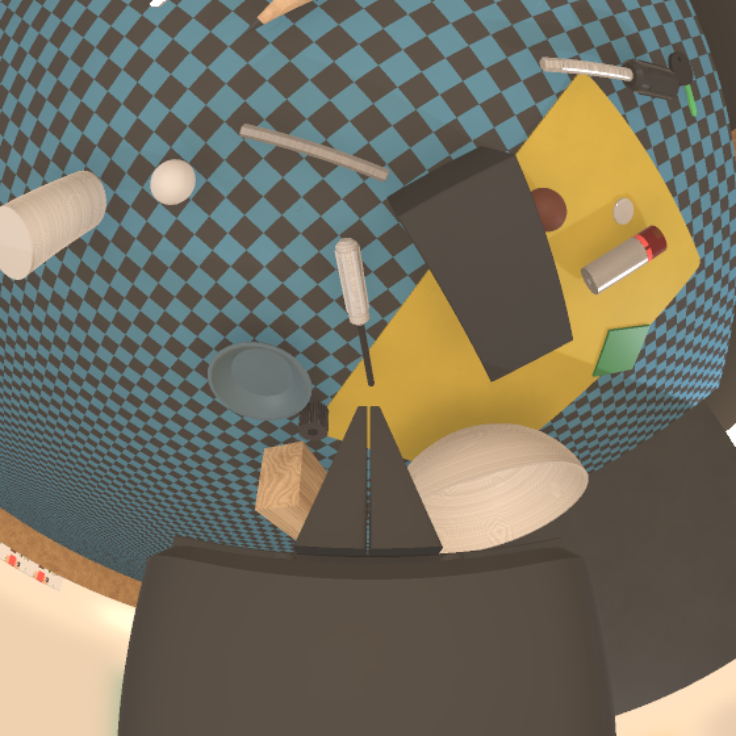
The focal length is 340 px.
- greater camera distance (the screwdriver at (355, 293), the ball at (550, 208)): The screwdriver.
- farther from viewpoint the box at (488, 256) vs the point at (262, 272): The point at (262, 272).
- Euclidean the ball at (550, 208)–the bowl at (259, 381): 8.8 inches.
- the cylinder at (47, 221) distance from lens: 3.9 inches.
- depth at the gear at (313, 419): 9.7 inches.
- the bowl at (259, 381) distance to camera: 9.5 inches.
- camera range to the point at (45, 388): 9.4 inches.
